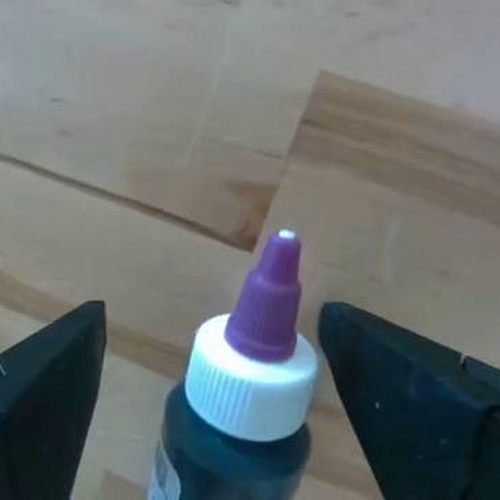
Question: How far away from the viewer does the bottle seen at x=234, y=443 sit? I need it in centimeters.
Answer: 8.6 cm

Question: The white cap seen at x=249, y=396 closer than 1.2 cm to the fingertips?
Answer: no

